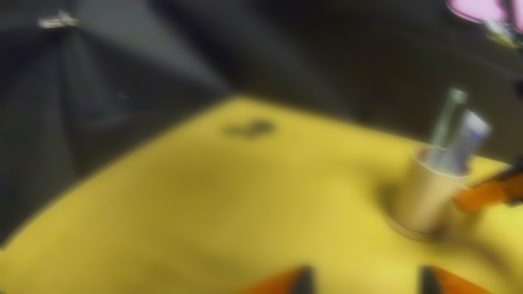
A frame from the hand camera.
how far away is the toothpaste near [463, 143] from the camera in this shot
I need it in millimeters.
Roughly 250 millimetres.

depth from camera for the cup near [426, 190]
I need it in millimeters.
Maybe 279 millimetres.

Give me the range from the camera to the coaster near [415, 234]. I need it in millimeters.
Roughly 303 millimetres from the viewpoint.

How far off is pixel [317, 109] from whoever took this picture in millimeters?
It's roughly 626 millimetres from the lens.

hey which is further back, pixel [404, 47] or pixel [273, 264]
Pixel [404, 47] is more distant.

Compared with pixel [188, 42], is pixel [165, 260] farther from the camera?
No.

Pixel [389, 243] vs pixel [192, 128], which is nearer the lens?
Should be pixel [389, 243].

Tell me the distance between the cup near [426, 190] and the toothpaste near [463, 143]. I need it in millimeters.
76 millimetres or so.

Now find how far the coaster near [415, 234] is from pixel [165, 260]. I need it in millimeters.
Somewhere around 299 millimetres.

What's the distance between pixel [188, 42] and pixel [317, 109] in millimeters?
The distance is about 358 millimetres.

